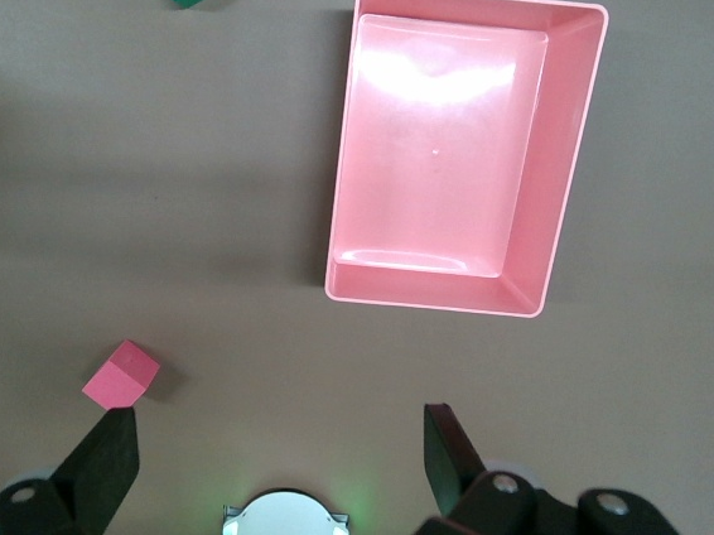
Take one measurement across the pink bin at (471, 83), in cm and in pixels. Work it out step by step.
Actual span ≈ 25.5 cm
Edge pixels: (342, 138), (574, 164)
Span in pixels = √((574 − 342)² + (164 − 138)²) = 233 px
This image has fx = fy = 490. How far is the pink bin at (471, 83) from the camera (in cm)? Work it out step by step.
Distance = focal length × actual span / span in pixels = 490 × 25.5 / 233 = 53.6 cm
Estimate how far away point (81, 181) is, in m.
0.605
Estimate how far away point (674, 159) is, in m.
0.585
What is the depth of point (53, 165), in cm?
60.1
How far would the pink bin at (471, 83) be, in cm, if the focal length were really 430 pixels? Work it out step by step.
Distance = focal length × actual span / span in pixels = 430 × 25.5 / 233 = 47.1 cm
